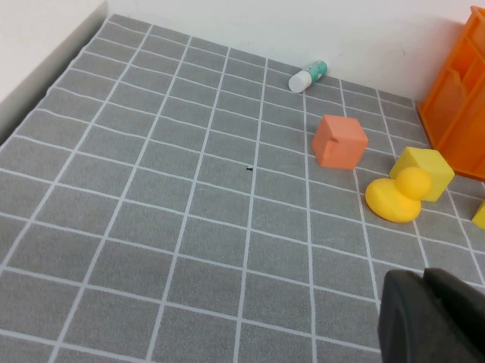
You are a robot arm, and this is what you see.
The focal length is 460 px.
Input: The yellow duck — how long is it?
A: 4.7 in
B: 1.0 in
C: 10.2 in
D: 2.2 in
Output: D: 2.2 in
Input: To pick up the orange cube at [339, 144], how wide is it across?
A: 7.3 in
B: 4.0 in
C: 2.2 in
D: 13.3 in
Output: C: 2.2 in
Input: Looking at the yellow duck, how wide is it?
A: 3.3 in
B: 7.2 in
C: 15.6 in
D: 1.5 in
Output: D: 1.5 in
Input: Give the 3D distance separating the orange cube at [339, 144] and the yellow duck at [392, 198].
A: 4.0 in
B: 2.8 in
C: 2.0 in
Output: B: 2.8 in
